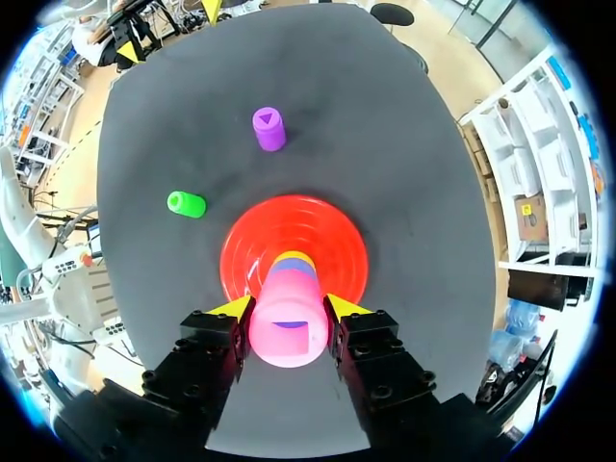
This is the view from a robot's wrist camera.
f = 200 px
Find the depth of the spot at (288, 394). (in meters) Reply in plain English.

The spot at (288, 394) is at a depth of 0.222 meters.

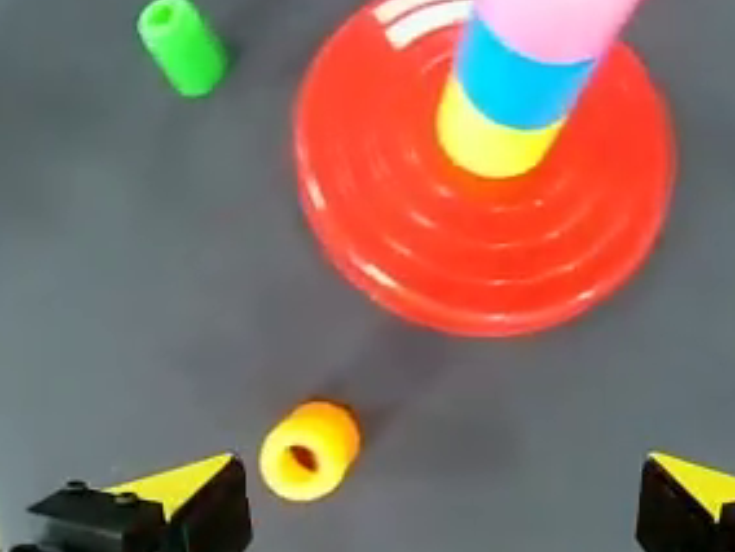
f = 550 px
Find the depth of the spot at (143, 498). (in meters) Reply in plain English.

The spot at (143, 498) is at a depth of 0.084 meters.

